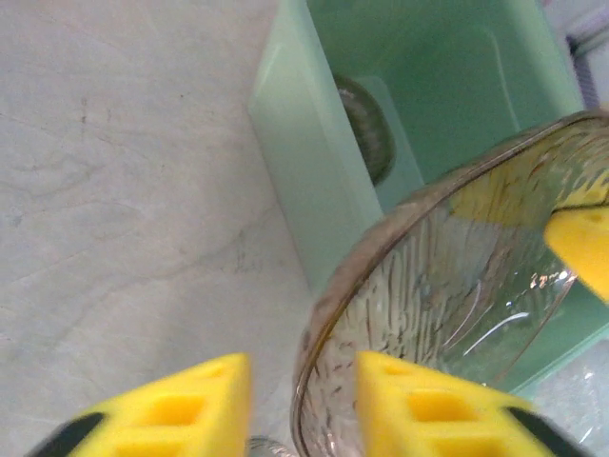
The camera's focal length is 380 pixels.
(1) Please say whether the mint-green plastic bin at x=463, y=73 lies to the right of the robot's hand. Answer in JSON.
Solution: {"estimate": true}
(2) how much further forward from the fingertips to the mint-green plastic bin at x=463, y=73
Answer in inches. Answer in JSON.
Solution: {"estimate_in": 14.3}
